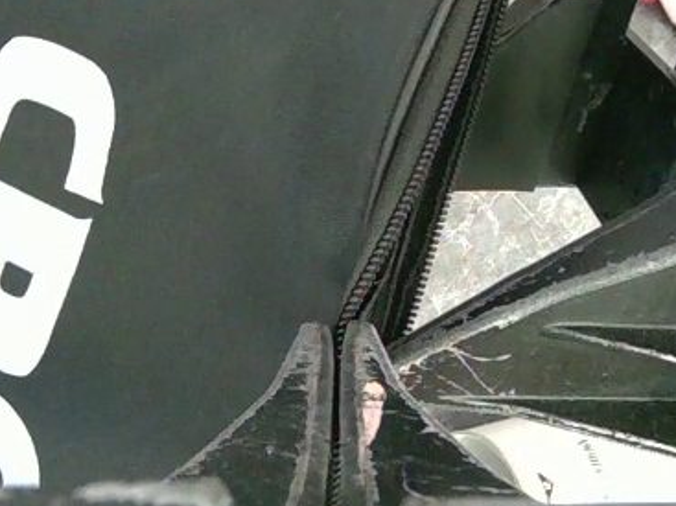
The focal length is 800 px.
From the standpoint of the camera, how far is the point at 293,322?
0.168m

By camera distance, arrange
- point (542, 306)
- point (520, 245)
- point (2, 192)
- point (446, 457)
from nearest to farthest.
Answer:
1. point (446, 457)
2. point (542, 306)
3. point (2, 192)
4. point (520, 245)

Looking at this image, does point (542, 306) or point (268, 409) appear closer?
point (268, 409)

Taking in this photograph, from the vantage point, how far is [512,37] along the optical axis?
20.9cm

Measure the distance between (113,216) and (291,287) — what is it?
2.14 inches

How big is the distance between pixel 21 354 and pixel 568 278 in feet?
0.451

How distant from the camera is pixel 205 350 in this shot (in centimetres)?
18.0

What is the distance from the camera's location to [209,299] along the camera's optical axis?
0.592 ft

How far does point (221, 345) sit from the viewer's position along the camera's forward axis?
7.00 inches

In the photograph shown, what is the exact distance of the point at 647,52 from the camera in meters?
0.213

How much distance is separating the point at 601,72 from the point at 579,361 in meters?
0.095

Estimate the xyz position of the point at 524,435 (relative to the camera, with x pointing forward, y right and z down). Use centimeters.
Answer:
(32.2, 7.5, 7.4)

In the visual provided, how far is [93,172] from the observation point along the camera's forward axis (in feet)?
0.655

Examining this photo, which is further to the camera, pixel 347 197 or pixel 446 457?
pixel 347 197

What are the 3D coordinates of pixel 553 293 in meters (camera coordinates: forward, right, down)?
(0.153, 0.041, 0.008)

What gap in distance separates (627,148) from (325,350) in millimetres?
132

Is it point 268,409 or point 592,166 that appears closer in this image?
point 268,409

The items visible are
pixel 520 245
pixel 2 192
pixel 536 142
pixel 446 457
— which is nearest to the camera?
pixel 446 457

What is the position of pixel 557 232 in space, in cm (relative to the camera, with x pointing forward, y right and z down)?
(41.0, 11.3, -1.1)

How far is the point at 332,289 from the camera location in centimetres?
16.4

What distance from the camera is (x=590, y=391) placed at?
169 mm

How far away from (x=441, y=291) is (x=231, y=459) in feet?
0.955
